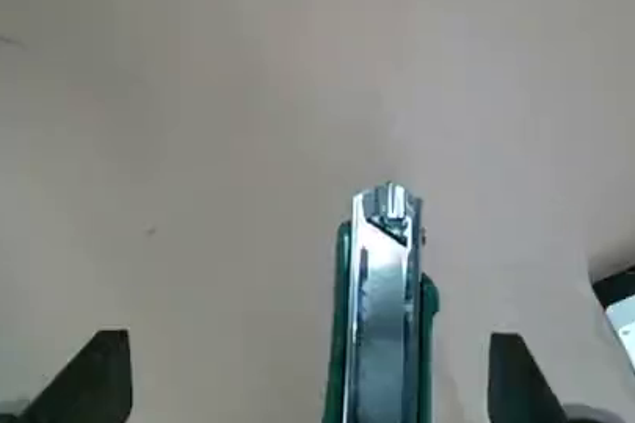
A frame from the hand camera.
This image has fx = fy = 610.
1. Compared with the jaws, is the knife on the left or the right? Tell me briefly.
Hmm, right.
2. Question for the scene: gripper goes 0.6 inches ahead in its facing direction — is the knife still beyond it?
Yes.
